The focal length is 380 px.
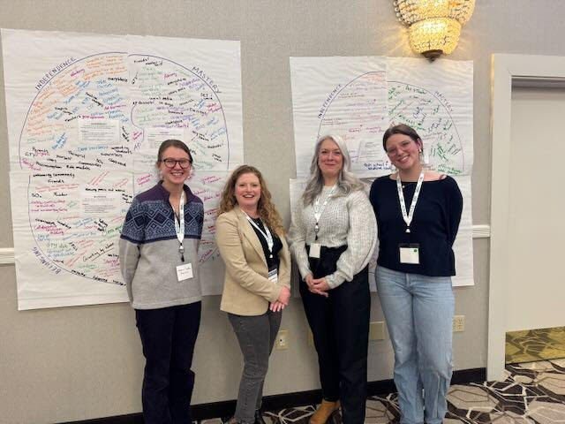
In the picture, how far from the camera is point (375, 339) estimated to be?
7.62 feet

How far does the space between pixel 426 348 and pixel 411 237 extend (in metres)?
0.54

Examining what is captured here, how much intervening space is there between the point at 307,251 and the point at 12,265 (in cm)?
153

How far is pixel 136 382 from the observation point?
2.09 meters

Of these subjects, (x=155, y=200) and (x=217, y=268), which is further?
(x=217, y=268)

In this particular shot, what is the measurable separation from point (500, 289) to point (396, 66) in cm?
156

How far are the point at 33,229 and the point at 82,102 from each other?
2.29ft

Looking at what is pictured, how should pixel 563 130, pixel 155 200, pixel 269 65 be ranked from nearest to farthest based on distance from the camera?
pixel 155 200
pixel 269 65
pixel 563 130

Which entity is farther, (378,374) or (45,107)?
(378,374)

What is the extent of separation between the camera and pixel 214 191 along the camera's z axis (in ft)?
6.84

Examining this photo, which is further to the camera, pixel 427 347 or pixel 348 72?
pixel 348 72

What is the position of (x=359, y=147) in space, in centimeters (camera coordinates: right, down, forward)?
(46, -38, 223)

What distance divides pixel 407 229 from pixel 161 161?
1208 millimetres

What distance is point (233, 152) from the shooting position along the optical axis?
6.86 feet

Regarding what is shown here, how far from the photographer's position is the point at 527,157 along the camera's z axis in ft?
8.51

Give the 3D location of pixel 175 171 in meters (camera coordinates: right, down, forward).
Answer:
(-0.50, -0.19, 1.76)

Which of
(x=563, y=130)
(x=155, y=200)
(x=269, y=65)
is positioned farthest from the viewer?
(x=563, y=130)

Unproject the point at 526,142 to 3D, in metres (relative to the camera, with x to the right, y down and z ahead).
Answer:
(1.68, -0.48, 2.58)

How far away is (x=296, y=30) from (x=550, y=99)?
72.0 inches

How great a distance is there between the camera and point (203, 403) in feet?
7.11

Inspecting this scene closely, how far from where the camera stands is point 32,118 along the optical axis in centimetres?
189

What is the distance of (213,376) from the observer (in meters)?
2.17

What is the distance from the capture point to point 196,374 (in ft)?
7.06
